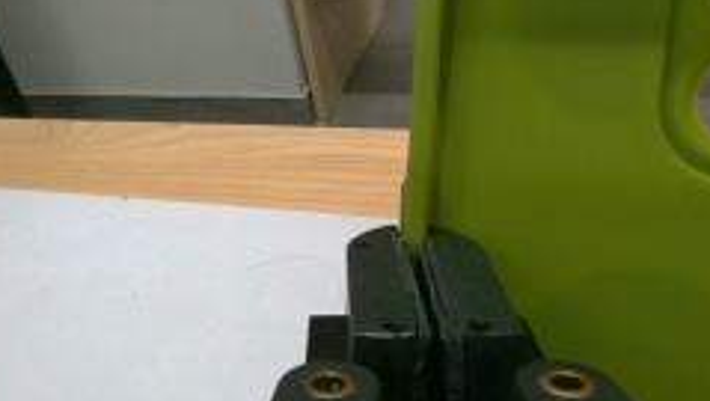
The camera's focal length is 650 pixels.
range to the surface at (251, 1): 1.366 m
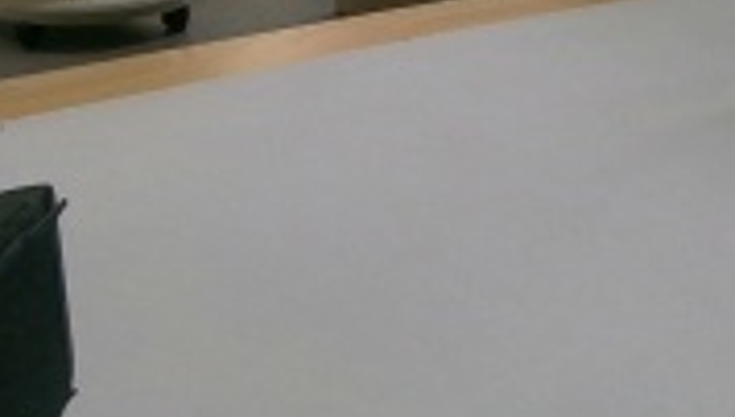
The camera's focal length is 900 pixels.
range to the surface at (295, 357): 0.264 m
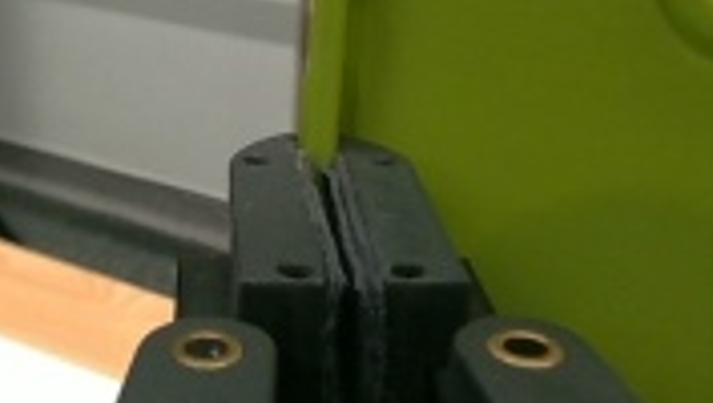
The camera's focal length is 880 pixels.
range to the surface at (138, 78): 1.588 m
